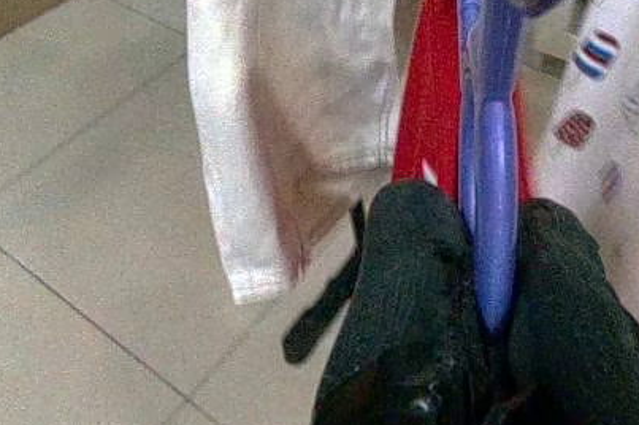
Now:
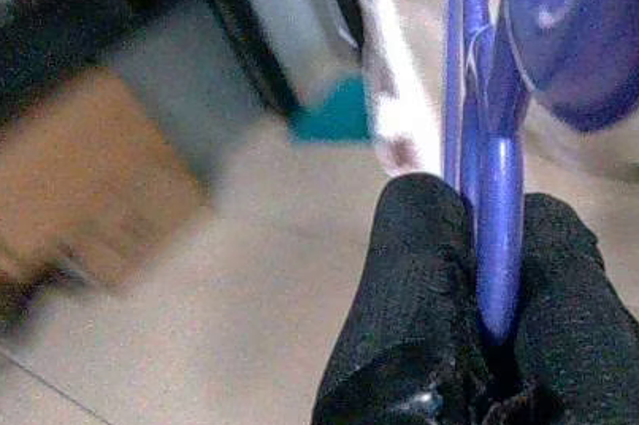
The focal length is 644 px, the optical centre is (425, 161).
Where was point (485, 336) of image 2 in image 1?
on the gripper
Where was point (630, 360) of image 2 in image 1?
on the gripper
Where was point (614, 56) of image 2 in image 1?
on the gripper
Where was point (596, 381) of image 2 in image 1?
on the gripper
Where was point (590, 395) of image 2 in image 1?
on the gripper
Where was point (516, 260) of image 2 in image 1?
on the gripper
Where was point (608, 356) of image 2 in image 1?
on the gripper
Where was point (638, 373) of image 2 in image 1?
on the gripper
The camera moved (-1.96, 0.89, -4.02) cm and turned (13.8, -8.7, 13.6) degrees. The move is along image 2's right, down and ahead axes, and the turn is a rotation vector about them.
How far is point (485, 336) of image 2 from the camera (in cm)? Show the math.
Same point in image 1: it moves with the camera, so can't triangulate
Depth ≈ 6.8 cm
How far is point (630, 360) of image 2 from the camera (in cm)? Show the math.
Same point in image 1: it moves with the camera, so can't triangulate
Depth ≈ 6.1 cm
